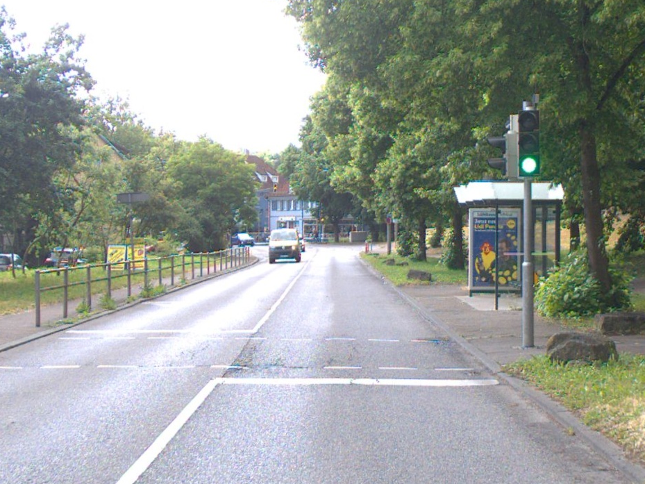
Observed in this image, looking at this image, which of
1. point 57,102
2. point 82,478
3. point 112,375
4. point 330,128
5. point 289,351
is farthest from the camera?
point 330,128

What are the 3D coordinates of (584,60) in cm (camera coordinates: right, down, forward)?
(495, -326, 2096)

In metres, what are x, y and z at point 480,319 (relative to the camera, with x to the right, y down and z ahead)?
(3.14, 1.46, 22.18)

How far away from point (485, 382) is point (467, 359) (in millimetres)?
2491

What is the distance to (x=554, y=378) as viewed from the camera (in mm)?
11741

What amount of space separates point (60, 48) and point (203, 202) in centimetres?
4399

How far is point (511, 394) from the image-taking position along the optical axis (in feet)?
38.1

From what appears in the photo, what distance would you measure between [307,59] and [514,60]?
3.72 m

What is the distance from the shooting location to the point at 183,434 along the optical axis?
9315 millimetres

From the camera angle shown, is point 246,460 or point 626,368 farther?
point 626,368

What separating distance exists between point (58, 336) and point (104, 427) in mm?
9263

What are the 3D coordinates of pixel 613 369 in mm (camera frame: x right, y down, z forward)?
(3209, 1333, 12251)

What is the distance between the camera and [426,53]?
717 inches

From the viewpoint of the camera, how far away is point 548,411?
1033 cm

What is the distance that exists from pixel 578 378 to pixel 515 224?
17222 mm

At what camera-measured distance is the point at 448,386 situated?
12.4 m

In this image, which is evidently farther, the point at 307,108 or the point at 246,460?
the point at 307,108

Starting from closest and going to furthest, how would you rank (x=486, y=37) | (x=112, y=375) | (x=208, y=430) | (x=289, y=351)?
1. (x=208, y=430)
2. (x=112, y=375)
3. (x=289, y=351)
4. (x=486, y=37)

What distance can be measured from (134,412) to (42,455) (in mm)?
2084

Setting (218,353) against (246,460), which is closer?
(246,460)

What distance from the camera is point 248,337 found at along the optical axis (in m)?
18.5

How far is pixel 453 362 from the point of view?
1478 centimetres

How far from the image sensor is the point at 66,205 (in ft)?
104
